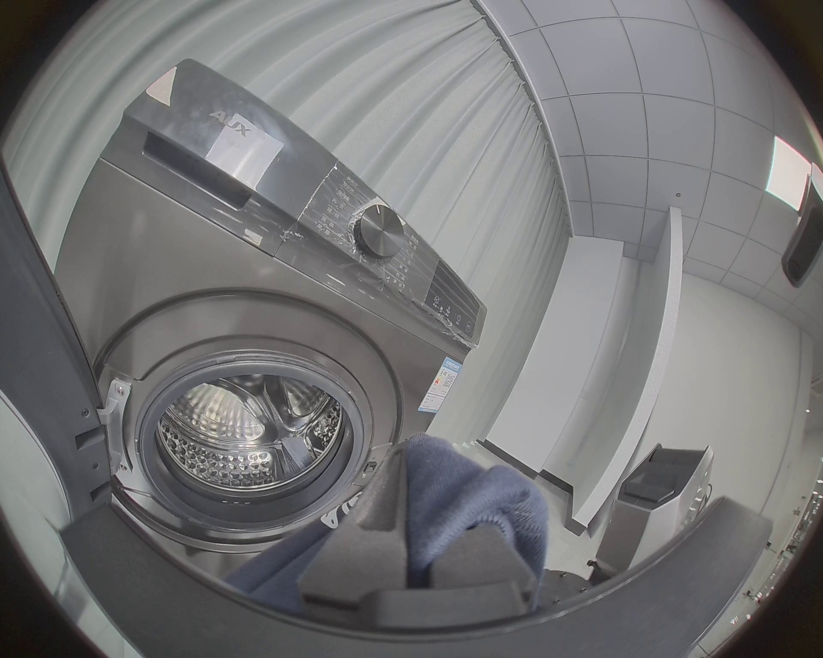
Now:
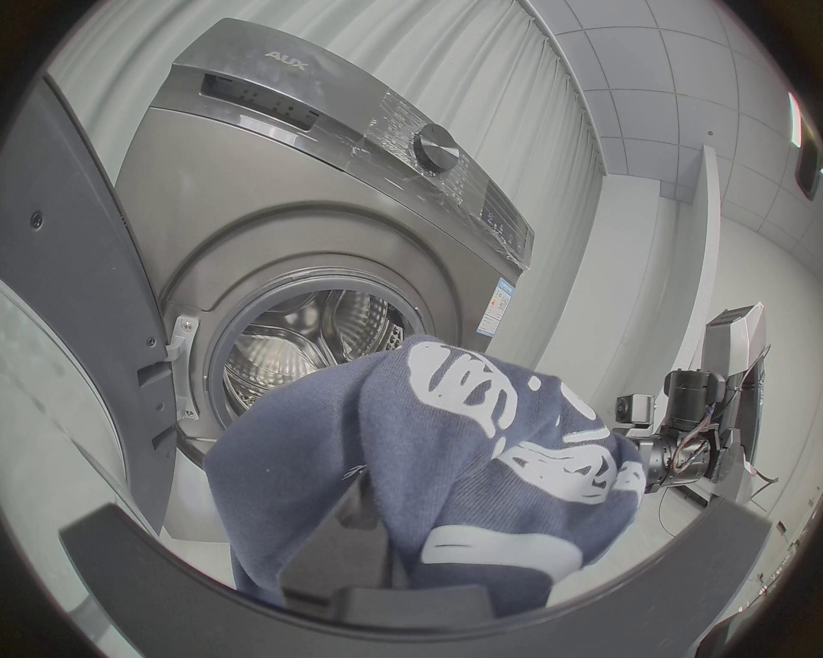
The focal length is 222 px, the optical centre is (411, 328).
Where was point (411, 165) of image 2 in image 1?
[347, 251]
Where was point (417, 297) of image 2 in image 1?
[351, 380]
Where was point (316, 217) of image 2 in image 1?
[244, 302]
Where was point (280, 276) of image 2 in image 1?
[205, 357]
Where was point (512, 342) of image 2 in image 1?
[469, 399]
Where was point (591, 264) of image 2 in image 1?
[552, 321]
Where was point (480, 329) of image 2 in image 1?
[422, 407]
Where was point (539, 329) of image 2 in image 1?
[499, 383]
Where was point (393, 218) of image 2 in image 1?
[325, 305]
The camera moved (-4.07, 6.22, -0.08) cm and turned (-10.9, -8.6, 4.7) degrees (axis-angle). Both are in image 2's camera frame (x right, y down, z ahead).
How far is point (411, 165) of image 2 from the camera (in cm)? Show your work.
In image 1: (347, 251)
Lens distortion: too large to triangulate
Depth by eye ≈ 21.0 cm
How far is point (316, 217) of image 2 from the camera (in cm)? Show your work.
In image 1: (244, 302)
Lens distortion: too large to triangulate
Depth by eye ≈ 19.9 cm
